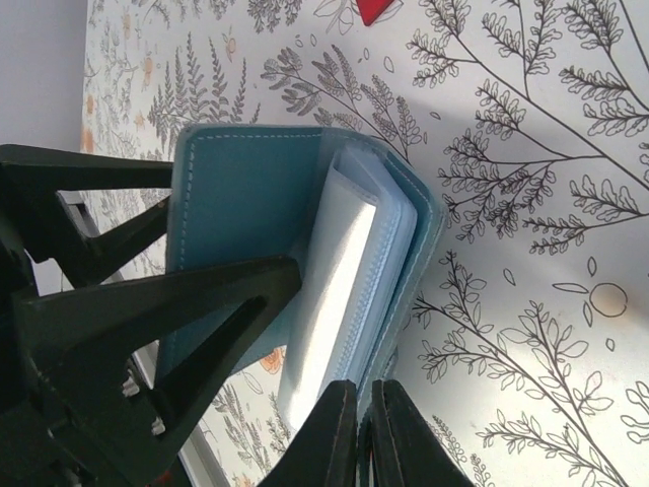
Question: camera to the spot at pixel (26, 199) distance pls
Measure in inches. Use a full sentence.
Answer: Relative to the camera, the spot at pixel (26, 199) sits at a depth of 7.0 inches.

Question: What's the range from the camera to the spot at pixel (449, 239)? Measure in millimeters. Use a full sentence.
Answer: From the viewpoint of this photo, the spot at pixel (449, 239) is 143 millimeters away.

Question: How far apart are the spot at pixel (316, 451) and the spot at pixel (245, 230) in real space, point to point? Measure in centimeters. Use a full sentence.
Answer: The distance of the spot at pixel (316, 451) from the spot at pixel (245, 230) is about 9.4 centimeters.

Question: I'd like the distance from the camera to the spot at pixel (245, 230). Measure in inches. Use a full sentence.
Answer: The spot at pixel (245, 230) sits 5.7 inches from the camera.

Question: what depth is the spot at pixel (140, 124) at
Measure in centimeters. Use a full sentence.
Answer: Relative to the camera, the spot at pixel (140, 124) sits at a depth of 35.8 centimeters.

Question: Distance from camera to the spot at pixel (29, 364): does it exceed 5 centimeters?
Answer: yes

